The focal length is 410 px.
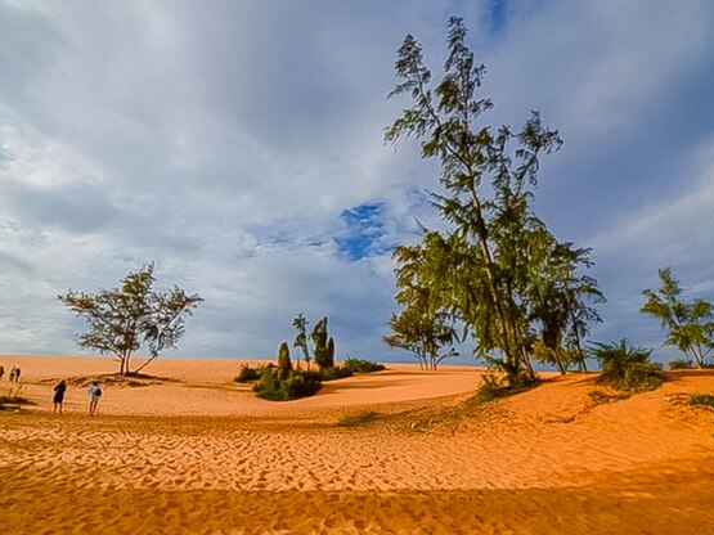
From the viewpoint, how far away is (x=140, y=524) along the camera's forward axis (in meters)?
6.47

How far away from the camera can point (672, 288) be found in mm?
32278

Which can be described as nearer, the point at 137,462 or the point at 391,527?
the point at 391,527

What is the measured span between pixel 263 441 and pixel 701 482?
11298mm

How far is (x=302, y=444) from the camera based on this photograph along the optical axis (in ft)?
42.9

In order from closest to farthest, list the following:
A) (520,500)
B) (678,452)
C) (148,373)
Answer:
(520,500), (678,452), (148,373)

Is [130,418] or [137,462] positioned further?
[130,418]

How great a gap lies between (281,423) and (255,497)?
10.7 meters

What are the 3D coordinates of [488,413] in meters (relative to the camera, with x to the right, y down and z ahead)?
(5.00, 5.61, 15.86)

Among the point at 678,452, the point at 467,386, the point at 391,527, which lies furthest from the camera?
the point at 467,386

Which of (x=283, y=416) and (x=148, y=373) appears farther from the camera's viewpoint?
(x=148, y=373)

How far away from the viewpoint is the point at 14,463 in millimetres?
9573

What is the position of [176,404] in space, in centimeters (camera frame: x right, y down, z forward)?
(-1151, 877, 2562)

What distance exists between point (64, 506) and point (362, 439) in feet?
29.5

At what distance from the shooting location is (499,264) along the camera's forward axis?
20.2m

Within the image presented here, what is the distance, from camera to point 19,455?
10311mm

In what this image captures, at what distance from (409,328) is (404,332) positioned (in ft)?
4.23

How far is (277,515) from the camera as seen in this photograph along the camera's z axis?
6957 millimetres

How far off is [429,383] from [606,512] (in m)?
25.8

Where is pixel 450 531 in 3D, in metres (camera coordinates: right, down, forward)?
(1.44, 4.09, 6.37)

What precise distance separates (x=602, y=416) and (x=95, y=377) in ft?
139

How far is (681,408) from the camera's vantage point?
12.1 metres

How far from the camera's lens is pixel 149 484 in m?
8.40
